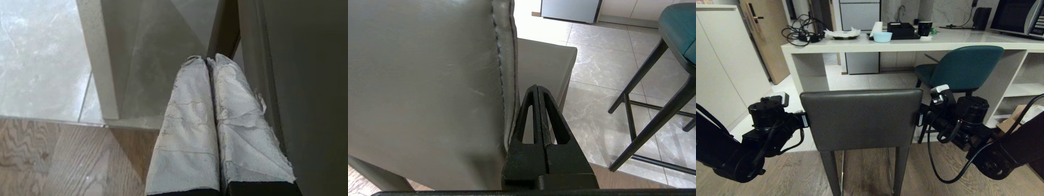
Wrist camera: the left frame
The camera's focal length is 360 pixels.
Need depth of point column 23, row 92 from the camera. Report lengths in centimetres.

Approximately 93.4 centimetres

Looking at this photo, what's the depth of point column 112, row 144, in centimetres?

Approximately 87.2 centimetres

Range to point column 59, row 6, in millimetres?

Approximately 1121 millimetres

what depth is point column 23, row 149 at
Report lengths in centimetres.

Approximately 84.8 centimetres

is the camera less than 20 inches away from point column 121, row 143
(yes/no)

No

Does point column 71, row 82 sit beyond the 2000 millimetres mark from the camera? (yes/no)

No

